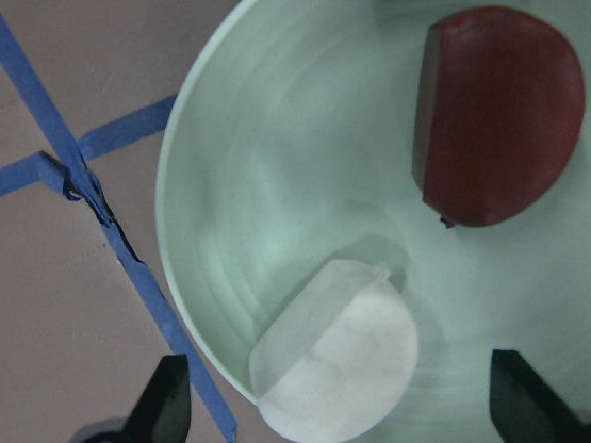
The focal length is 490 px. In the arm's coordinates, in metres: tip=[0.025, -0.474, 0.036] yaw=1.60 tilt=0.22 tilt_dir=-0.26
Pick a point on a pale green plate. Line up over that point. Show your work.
Pale green plate: pixel (284, 176)
Spot straight below the gripper: (336, 364)
Error right in the image ≈ -0.018 m
Error up in the image ≈ 0.054 m
Image right, in the arm's axes = (cos(yaw), sin(yaw)) = (cos(1.60), sin(1.60)) = (-0.029, 1.000)
Image up, in the arm's axes = (-sin(yaw), cos(yaw)) = (-1.000, -0.029)
Move = error right * image right + error up * image up = -0.018 * (-0.029, 1.000) + 0.054 * (-1.000, -0.029) = (-0.053, -0.020) m
Target = tip + move = (0.025, -0.474) + (-0.053, -0.020) = (-0.028, -0.494) m
Length of the move = sqrt((-0.053)^2 + (-0.020)^2) = 0.057 m
Lined up to begin with (within 0.02 m)? 0.057 >= 0.02, so no
